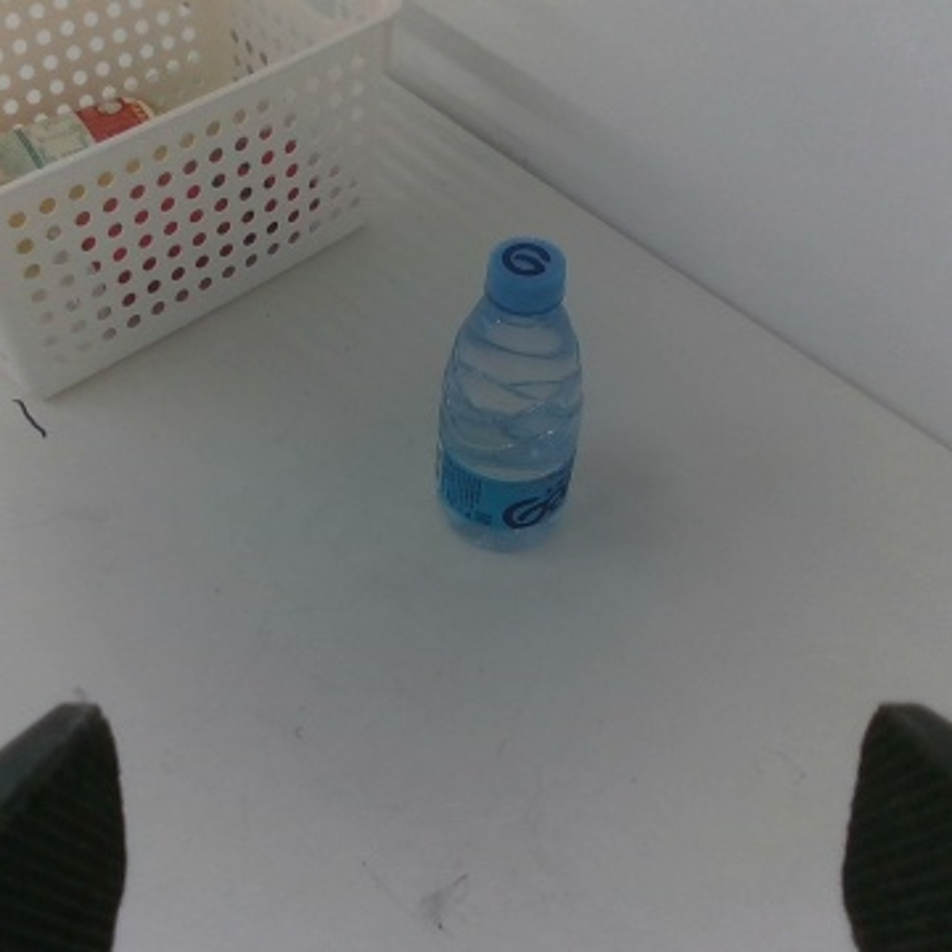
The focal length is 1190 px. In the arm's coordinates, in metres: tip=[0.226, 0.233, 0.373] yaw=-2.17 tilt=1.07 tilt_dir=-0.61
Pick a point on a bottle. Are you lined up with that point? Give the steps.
Bottle: pixel (509, 397)
Going straight down, the gripper lands: below the image
Offset right in the image ≈ 0.036 m
Offset up in the image ≈ 0.302 m
Image right, in the arm's axes = (cos(yaw), sin(yaw)) = (cos(-2.17), sin(-2.17)) = (-0.564, -0.826)
Image up, in the arm's axes = (-sin(yaw), cos(yaw)) = (0.826, -0.564)
Move = offset right · image right + offset up · image up = 0.036 · (-0.564, -0.826) + 0.302 · (0.826, -0.564) = (0.229, -0.200) m
New position = tip + move = (0.226, 0.233) + (0.229, -0.200) = (0.455, 0.033) m
Distance to move = √(0.229² + (-0.200)²) = 0.304 m
Lined up (within 0.02 m)? 0.304 ≥ 0.02, so no
